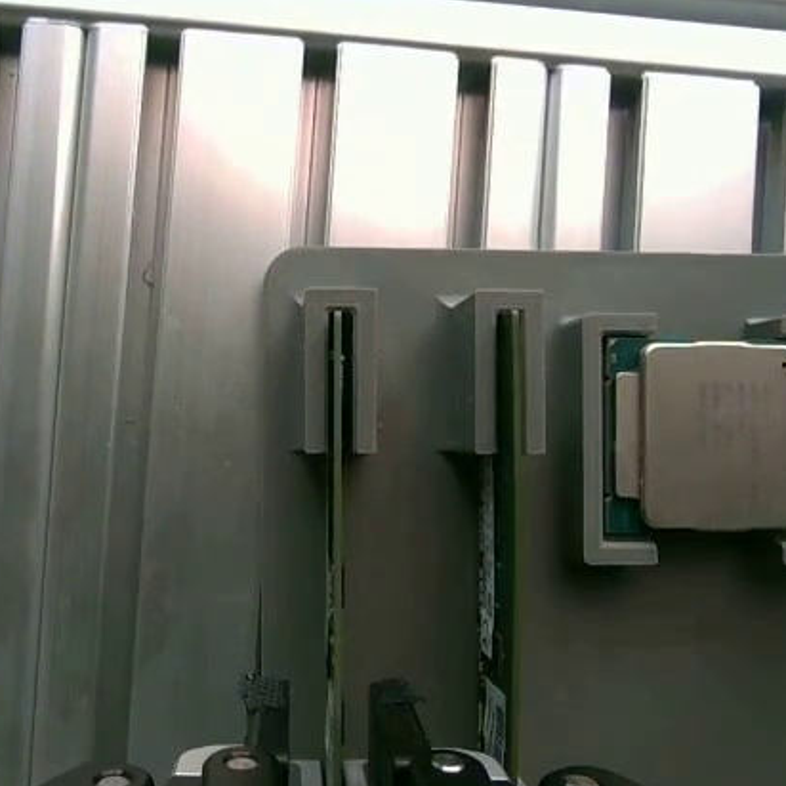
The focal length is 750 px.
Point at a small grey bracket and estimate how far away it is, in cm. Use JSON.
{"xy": [474, 315], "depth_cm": 16.2}
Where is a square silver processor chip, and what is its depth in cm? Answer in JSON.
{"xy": [720, 401], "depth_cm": 17.0}
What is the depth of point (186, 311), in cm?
18.6
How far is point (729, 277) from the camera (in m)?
0.187
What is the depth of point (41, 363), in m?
0.186
